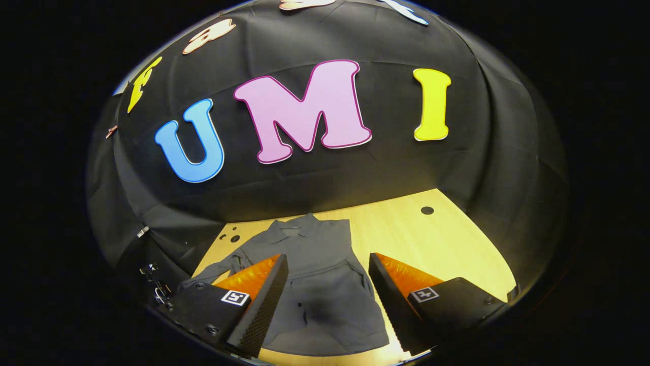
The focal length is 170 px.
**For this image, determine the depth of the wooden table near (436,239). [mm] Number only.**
413

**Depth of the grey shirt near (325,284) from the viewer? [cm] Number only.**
36.7

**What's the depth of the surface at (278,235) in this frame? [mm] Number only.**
601

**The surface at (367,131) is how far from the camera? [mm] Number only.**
448

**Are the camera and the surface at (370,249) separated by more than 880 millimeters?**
No

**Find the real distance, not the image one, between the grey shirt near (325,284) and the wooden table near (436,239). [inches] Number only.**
14.9

